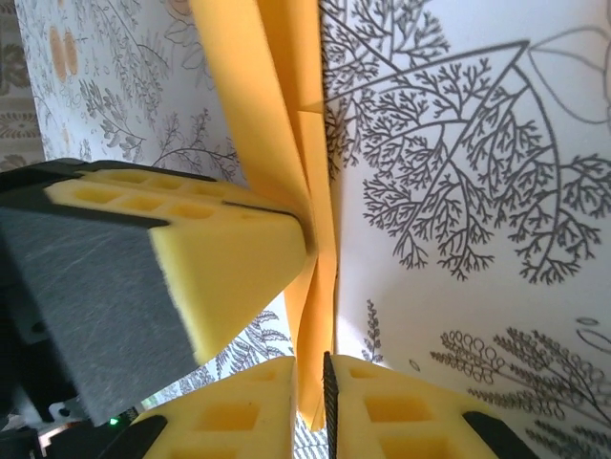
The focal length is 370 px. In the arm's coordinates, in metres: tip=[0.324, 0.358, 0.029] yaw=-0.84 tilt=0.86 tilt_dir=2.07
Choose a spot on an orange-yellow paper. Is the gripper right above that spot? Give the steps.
Orange-yellow paper: at (262, 43)
Going straight down, the gripper lands at: (356, 346)
Gap right in the picture ≈ -0.023 m
Gap up in the picture ≈ 0.079 m
Picture right, in the arm's axes = (cos(yaw), sin(yaw)) = (cos(-0.84), sin(-0.84)) = (0.667, -0.745)
Picture up, in the arm's axes = (-sin(yaw), cos(yaw)) = (0.745, 0.667)
Move = gap right × picture right + gap up × picture up = -0.023 × (0.667, -0.745) + 0.079 × (0.745, 0.667) = (0.044, 0.070) m
Goal = tip + move = (0.324, 0.358) + (0.044, 0.070) = (0.368, 0.428) m
Length of the move = √(0.044² + 0.070²) = 0.083 m
Lined up (within 0.02 m)? 0.083 ≥ 0.02, so no
